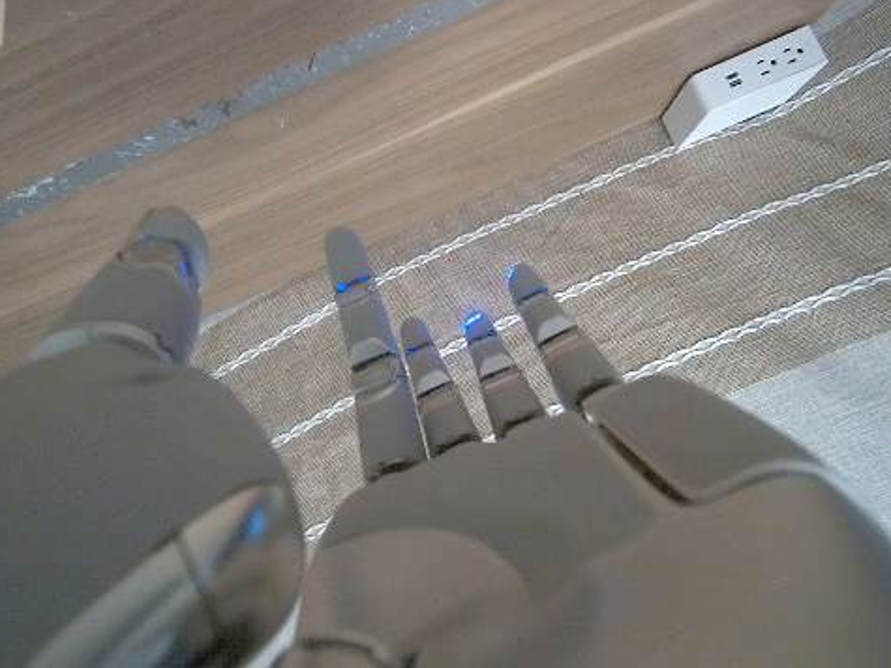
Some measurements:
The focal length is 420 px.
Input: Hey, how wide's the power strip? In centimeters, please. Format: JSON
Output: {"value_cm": 6}
